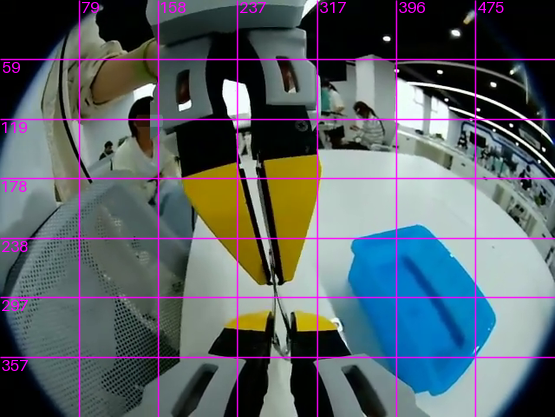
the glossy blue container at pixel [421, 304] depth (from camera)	14.7 cm.
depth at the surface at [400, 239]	18.5 cm.
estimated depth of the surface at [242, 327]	7.7 cm.
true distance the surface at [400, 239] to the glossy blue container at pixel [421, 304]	8.4 cm.
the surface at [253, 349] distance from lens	6.1 cm.
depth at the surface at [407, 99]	331.4 cm.
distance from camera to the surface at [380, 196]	36.0 cm.
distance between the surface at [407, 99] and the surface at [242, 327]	598.6 cm.
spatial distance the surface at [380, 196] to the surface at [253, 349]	39.5 cm.
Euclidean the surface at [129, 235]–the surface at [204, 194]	19.6 cm.
